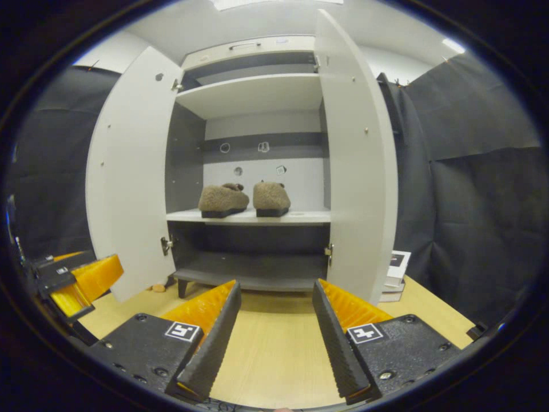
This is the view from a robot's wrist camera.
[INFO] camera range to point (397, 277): 43.2 centimetres.
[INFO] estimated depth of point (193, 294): 51.7 centimetres.
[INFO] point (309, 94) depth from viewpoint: 49.1 centimetres.
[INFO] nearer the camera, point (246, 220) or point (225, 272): Point (246, 220).
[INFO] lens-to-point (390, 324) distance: 6.2 centimetres.
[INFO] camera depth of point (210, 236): 72.2 centimetres.
